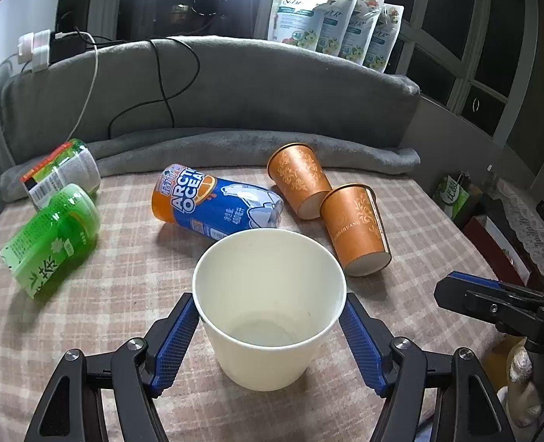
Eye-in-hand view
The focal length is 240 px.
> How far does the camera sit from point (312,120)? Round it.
40 centimeters
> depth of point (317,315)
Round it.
13 centimeters
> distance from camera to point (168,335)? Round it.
8 centimeters
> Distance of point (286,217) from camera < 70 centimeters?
Yes
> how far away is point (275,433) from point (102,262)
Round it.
22 centimeters
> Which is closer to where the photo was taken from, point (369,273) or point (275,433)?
Point (275,433)
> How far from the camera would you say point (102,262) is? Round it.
20 centimeters
